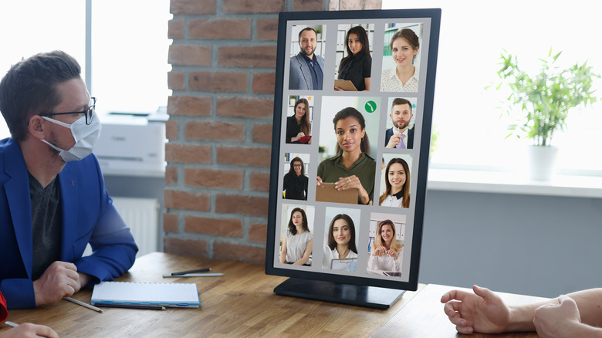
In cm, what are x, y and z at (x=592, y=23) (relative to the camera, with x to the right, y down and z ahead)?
(139, -69, 253)

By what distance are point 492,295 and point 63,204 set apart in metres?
1.11

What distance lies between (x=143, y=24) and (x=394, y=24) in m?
2.12

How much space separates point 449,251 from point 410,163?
1.40m

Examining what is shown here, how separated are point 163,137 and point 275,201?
5.17 ft

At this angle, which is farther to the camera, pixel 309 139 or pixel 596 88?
pixel 596 88

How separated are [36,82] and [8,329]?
2.07ft

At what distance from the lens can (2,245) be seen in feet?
4.34

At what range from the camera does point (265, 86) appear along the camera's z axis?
5.42ft

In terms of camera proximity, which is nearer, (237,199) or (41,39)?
(237,199)

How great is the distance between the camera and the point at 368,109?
4.24 ft

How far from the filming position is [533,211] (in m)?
2.42

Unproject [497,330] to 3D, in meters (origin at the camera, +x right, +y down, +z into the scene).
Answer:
(0.41, 0.34, 1.10)

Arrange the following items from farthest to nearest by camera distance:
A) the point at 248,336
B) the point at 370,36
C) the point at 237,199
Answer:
the point at 237,199 → the point at 370,36 → the point at 248,336

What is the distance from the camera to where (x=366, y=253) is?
4.25 ft

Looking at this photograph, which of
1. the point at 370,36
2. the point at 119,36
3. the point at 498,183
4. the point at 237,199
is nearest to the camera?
the point at 370,36

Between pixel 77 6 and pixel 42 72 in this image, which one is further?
pixel 77 6

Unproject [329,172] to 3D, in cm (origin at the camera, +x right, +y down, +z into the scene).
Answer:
(7, 1, 132)

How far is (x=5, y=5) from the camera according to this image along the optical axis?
3.18 m

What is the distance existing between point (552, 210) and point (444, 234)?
0.49 meters

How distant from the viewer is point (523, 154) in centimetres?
248

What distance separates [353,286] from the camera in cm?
137

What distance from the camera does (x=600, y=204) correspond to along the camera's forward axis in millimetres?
2344
